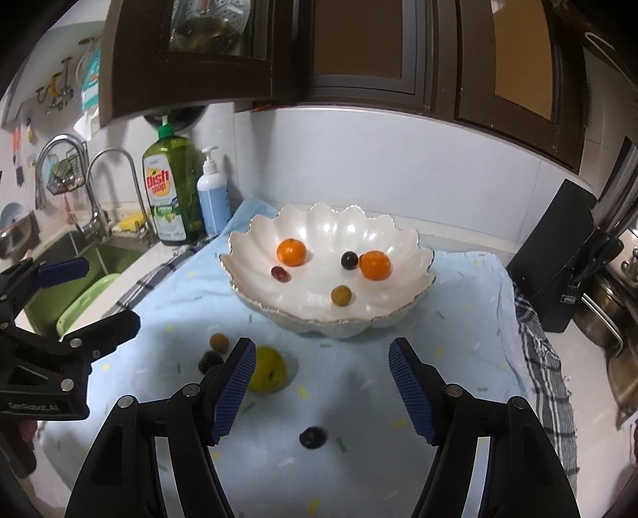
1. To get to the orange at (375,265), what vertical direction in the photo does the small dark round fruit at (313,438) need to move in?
up
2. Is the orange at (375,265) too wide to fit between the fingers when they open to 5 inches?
no
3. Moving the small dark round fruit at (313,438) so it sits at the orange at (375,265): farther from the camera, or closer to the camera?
farther
